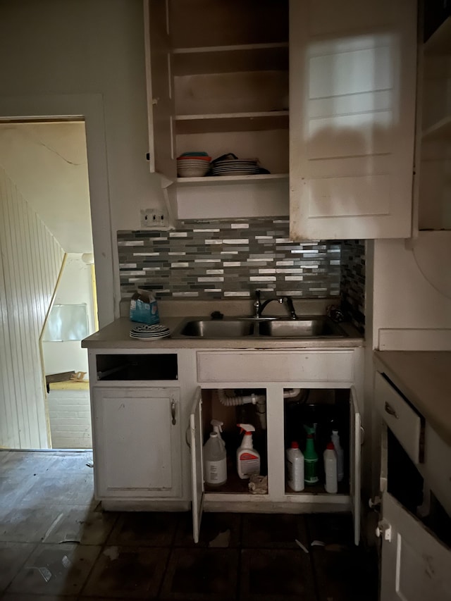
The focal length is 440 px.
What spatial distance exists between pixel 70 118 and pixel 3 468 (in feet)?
6.40

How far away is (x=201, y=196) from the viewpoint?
2.30 meters

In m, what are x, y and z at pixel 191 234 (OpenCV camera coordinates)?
(-0.18, -0.35, 2.33)

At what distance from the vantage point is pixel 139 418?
190 cm

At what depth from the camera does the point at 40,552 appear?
177 centimetres

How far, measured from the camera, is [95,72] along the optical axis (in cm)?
226

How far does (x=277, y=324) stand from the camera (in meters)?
2.26

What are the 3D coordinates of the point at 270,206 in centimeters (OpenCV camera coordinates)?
(24, -49, 228)

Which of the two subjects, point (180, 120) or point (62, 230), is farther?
point (62, 230)

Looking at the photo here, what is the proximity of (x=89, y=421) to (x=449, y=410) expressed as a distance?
3.68 metres

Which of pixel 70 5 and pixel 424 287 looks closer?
pixel 424 287

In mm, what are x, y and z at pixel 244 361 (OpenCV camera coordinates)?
(82, 260, 1854)

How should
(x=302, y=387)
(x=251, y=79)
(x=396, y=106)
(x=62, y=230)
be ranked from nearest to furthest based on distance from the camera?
(x=396, y=106) < (x=302, y=387) < (x=251, y=79) < (x=62, y=230)

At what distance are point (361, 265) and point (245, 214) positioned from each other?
70 centimetres

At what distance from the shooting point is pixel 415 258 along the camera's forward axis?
167 cm

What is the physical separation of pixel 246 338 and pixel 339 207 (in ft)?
2.13

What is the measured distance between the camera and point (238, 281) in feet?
7.70

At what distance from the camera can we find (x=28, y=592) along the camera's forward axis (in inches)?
61.6

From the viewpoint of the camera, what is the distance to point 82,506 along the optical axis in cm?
206

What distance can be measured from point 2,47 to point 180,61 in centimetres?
96

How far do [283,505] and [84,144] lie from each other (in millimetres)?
2693

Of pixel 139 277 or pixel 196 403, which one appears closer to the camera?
pixel 196 403

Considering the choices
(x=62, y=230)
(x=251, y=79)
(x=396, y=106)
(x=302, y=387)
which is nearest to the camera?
(x=396, y=106)
